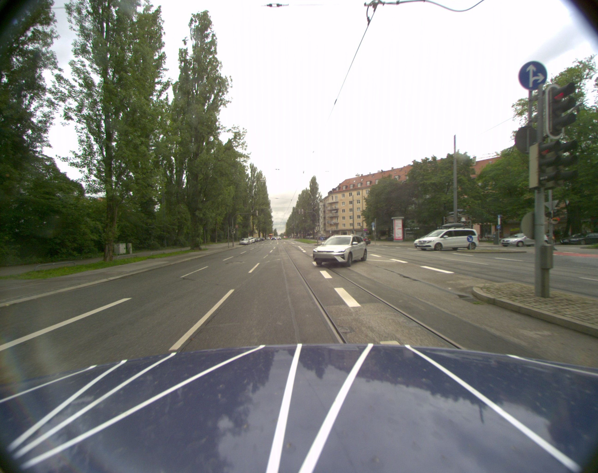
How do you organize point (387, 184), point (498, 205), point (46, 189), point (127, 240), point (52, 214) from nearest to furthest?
point (46, 189)
point (52, 214)
point (127, 240)
point (498, 205)
point (387, 184)

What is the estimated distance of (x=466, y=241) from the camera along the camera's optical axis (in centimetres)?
1797

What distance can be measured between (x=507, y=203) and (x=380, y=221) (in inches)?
778

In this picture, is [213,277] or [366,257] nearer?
[213,277]

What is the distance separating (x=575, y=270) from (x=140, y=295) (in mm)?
16043

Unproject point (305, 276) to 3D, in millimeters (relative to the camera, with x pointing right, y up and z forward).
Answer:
(233, -1534, 8540)

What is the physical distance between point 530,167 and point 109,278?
14.6 meters

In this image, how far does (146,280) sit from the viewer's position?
932cm

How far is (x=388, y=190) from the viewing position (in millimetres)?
41775

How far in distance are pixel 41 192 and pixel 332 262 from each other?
2019 centimetres

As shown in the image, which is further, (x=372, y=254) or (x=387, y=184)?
(x=387, y=184)

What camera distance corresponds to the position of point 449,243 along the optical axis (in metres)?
17.8

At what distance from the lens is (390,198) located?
131 feet

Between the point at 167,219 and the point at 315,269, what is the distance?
28259 mm

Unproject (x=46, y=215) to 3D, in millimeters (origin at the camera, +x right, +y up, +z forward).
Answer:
(-17953, 1635, 14855)

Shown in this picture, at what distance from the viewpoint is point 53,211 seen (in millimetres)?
13720

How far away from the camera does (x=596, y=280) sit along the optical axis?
6.62m

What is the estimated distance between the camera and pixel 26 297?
6.76 meters

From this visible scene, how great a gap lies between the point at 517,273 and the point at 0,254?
1034 inches

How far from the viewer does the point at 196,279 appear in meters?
8.70

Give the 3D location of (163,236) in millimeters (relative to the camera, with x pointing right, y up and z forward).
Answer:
(-18870, 353, 29073)

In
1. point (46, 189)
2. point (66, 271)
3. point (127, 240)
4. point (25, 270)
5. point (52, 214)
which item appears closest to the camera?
point (66, 271)

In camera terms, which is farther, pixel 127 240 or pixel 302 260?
pixel 127 240
